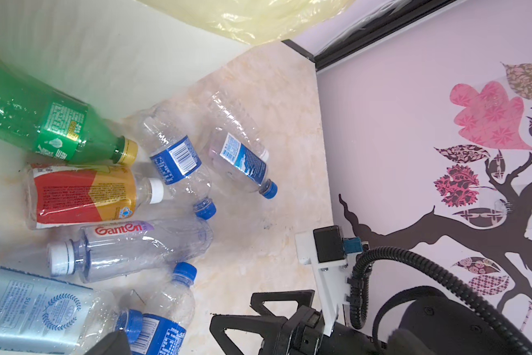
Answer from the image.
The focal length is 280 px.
What's the horizontal direction, as seen in this image, that the green bottle located at (x=3, y=106) should be moved to line up with the gripper?
A) left B) right
Answer: B
Does the yellow bag located at (x=255, y=0) lie more than 90mm away from the gripper's fingertips in a direct line?
A) Yes B) No
Answer: A
depth check: moving the yellow bag located at (x=255, y=0) to the green bottle located at (x=3, y=106), does it go closer to the camera or farther from it?
A) farther B) closer
Answer: A
As seen in the frame, should the green bottle located at (x=3, y=106) be carried up or down to reach the yellow bag located at (x=255, y=0)?
A) down B) up
Answer: B
